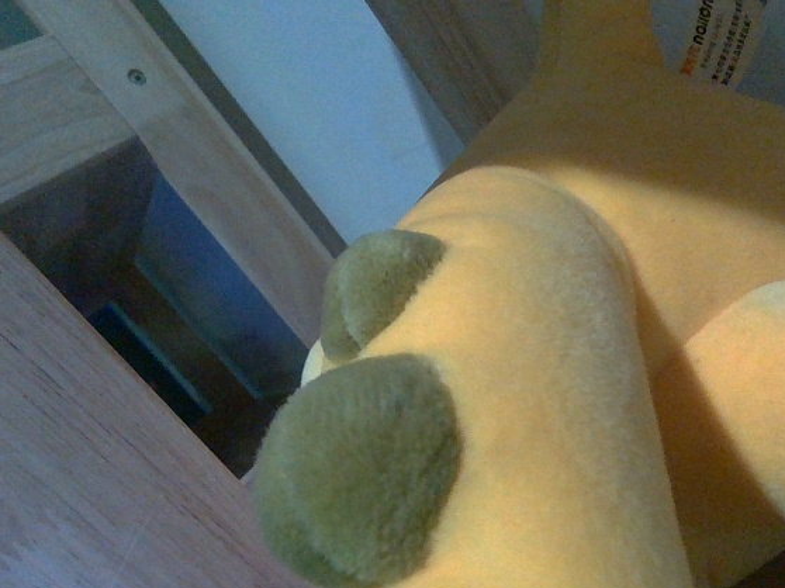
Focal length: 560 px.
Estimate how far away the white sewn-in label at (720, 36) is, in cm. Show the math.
Actual span ≈ 1.8 cm
Opposite edges: (693, 29), (756, 47)
Span in the image = √((756 − 693)² + (47 − 29)²) = 66 px
Depth = focal length × actual span ÷ span in the image = 560 × 1.8 ÷ 66 = 15.3 cm
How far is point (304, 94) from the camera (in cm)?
41.1
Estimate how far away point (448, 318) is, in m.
0.066
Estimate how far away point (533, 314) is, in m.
0.068
